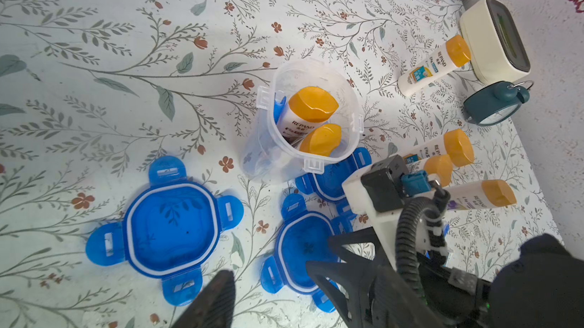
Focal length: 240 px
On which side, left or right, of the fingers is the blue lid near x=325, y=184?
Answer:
right
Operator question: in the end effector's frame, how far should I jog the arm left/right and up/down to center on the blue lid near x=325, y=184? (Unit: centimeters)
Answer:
right by 1.7, down by 9.5
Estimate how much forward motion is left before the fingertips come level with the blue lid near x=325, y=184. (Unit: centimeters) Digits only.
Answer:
19.5
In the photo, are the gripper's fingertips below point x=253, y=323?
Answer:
no
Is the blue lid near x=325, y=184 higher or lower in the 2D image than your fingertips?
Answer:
higher
